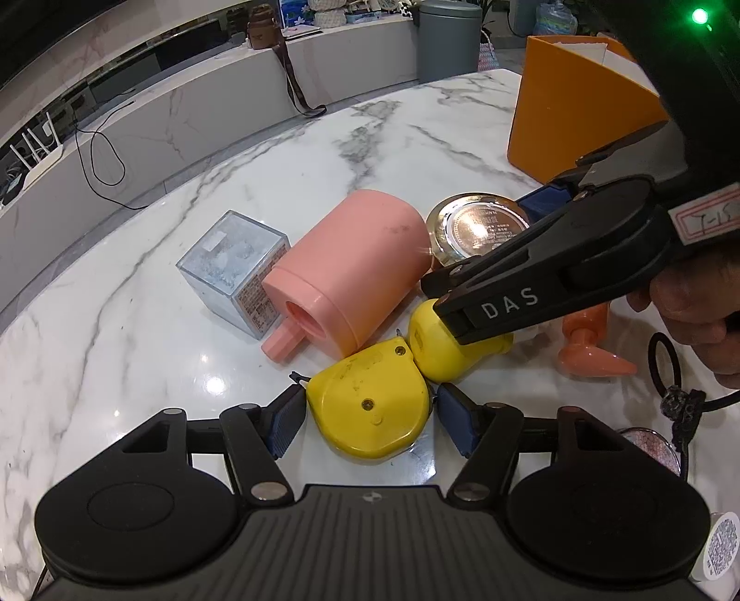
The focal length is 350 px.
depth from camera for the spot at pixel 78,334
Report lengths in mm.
~200 millimeters.

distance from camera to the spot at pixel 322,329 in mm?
~147 millimeters.

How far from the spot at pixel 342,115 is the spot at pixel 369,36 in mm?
~1072 millimeters.

